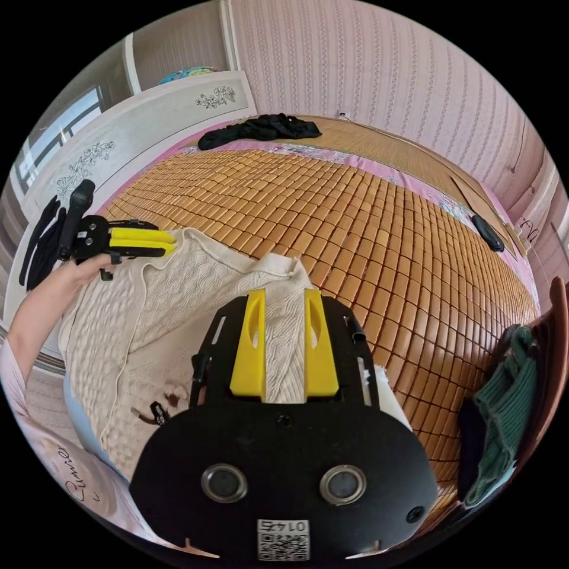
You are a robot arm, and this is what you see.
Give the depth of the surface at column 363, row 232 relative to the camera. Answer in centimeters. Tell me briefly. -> Depth: 27.9 cm.
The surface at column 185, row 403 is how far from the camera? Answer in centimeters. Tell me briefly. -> 16.4 cm from the camera.
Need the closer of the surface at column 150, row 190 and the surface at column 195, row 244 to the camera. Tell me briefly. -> The surface at column 195, row 244 is nearer.
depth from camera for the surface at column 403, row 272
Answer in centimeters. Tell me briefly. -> About 23.3 cm from the camera.
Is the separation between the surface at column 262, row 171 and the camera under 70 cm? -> yes
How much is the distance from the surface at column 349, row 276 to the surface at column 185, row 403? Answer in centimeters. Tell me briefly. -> The distance is about 28.9 cm.
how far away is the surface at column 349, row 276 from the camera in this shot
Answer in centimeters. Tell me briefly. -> 23.9 cm or so.
